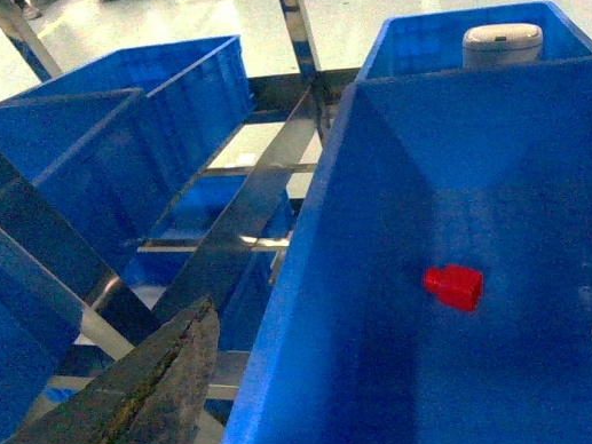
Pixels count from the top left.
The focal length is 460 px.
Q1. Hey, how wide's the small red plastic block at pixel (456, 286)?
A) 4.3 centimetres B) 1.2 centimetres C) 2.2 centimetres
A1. A)

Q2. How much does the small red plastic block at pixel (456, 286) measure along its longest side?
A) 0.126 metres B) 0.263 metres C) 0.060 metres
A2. C)

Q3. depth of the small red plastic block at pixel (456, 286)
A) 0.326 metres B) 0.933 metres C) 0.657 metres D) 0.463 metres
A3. D)

